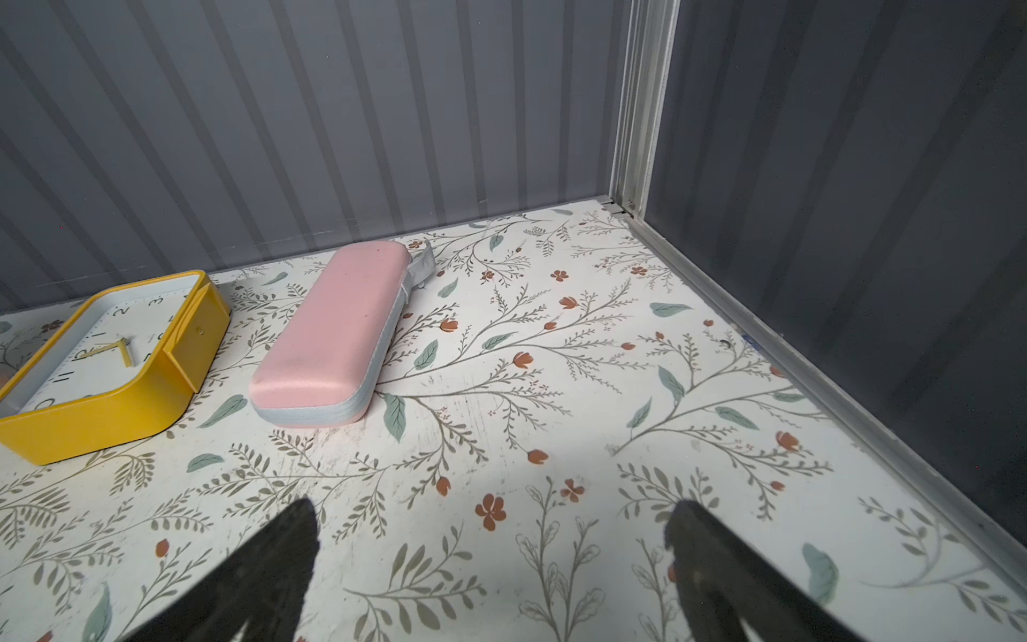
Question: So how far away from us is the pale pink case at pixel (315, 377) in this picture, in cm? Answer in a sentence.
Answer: From the viewpoint of this photo, the pale pink case at pixel (315, 377) is 22.4 centimetres away.

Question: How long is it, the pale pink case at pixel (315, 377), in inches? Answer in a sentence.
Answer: The longest measurement of the pale pink case at pixel (315, 377) is around 6.8 inches.

